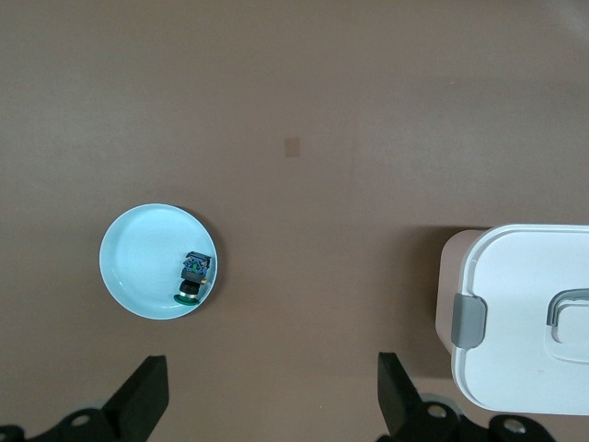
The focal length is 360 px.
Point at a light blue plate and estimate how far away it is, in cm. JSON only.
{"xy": [148, 241], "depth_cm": 57.0}
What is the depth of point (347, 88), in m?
0.547
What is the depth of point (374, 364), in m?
0.595
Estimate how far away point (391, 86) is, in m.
0.546
